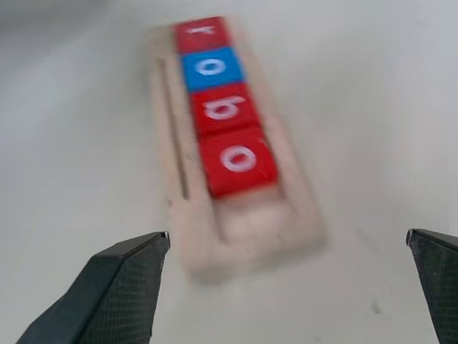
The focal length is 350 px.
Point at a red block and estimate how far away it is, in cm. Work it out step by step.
Location: (239, 164)
Endpoints: (204, 169), (270, 151)
Span in the image = √((270 - 204)² + (169 - 151)²) = 68 px
True span ≈ 3.1 cm
Depth = focal length × true span / span in the image = 350 × 3.1 / 68 = 16.0 cm
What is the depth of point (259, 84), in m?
0.187
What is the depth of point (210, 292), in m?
0.140
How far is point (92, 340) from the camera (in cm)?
6.0
